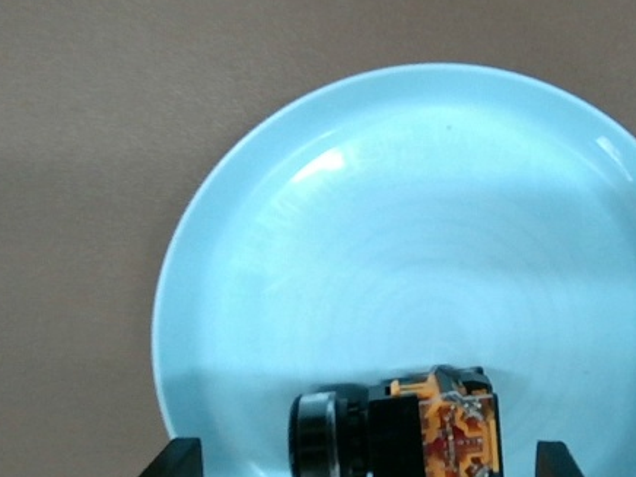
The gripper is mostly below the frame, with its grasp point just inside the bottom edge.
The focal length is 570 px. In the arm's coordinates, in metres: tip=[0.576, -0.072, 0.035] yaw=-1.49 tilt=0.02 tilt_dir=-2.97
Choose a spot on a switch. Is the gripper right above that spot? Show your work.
Switch: pixel (396, 445)
Where the gripper would land: (371, 449)
Offset right in the picture ≈ 0.008 m
Offset up in the picture ≈ 0.001 m
Picture right, in the arm's axes = (cos(yaw), sin(yaw)) = (cos(-1.49), sin(-1.49)) = (0.081, -0.997)
Picture up, in the arm's axes = (-sin(yaw), cos(yaw)) = (0.997, 0.081)
Move = offset right * picture right + offset up * picture up = 0.008 * (0.081, -0.997) + 0.001 * (0.997, 0.081) = (0.002, -0.008) m
New position = tip + move = (0.576, -0.072) + (0.002, -0.008) = (0.578, -0.080) m
Length of the move = sqrt(0.002^2 + (-0.008)^2) = 0.008 m
Lined up (within 0.02 m)? 0.008 < 0.02, so yes
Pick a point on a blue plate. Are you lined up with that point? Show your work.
Blue plate: pixel (445, 194)
Where the gripper would land: (371, 449)
Offset right in the picture ≈ 0.026 m
Offset up in the picture ≈ 0.080 m
Picture right, in the arm's axes = (cos(yaw), sin(yaw)) = (cos(-1.49), sin(-1.49)) = (0.081, -0.997)
Picture up, in the arm's axes = (-sin(yaw), cos(yaw)) = (0.997, 0.081)
Move = offset right * picture right + offset up * picture up = 0.026 * (0.081, -0.997) + 0.080 * (0.997, 0.081) = (0.082, -0.019) m
New position = tip + move = (0.576, -0.072) + (0.082, -0.019) = (0.658, -0.091) m
Length of the move = sqrt(0.082^2 + (-0.019)^2) = 0.084 m
Lined up (within 0.02 m)? 0.084 >= 0.02, so no
